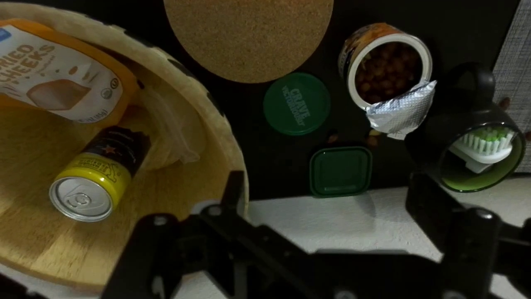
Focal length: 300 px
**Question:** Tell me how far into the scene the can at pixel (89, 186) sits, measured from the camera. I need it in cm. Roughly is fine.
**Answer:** 27 cm

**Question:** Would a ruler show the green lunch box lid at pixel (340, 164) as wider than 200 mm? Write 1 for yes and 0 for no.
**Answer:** 0

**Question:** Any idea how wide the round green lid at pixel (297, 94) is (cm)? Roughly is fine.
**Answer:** 9 cm

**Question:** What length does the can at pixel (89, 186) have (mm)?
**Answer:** 101 mm

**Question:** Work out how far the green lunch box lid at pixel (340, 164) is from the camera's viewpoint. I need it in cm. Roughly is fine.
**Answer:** 45 cm

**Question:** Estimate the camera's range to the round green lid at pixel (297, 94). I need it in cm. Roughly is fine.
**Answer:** 39 cm

